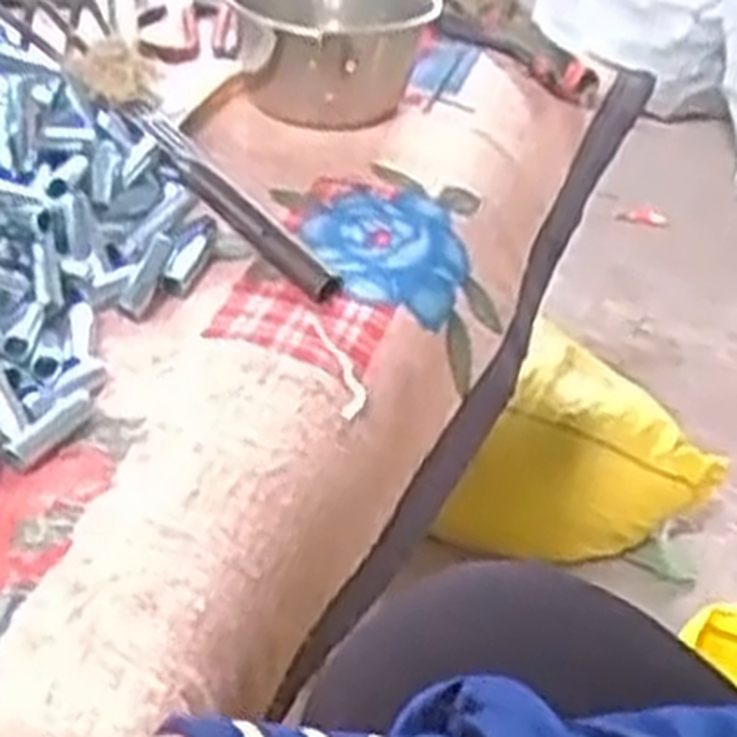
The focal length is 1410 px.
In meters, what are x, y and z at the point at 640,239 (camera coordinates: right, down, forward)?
(0.376, -0.177, 1.980)

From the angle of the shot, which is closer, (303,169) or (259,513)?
(259,513)

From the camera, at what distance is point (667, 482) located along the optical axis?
4.216 ft

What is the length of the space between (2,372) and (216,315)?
0.110 metres

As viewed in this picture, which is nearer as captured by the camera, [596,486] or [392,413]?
[392,413]

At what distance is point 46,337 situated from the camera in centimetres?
57.3

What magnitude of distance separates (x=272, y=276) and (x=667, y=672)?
0.956 ft

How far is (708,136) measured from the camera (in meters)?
2.243

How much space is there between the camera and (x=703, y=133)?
2.246 m

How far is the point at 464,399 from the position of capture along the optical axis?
683mm

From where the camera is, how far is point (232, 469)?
0.515 metres

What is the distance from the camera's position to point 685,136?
7.354 ft

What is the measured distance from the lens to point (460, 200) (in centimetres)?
76.4

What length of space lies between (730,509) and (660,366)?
32.5 centimetres

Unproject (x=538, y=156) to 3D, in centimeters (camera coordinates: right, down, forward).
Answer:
(10.1, -12.5, 85.0)

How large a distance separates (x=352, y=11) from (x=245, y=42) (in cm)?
7.9

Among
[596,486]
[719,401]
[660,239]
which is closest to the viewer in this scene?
[596,486]

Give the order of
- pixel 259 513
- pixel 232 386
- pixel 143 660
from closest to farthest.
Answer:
pixel 143 660 → pixel 259 513 → pixel 232 386

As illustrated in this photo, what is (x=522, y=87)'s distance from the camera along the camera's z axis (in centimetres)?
89.6

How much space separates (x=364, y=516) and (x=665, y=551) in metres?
0.826

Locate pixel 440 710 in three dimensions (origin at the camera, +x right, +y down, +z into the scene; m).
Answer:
(0.016, 0.076, 0.309)

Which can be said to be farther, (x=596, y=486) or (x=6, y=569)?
(x=596, y=486)

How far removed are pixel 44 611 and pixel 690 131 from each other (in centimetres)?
196.2
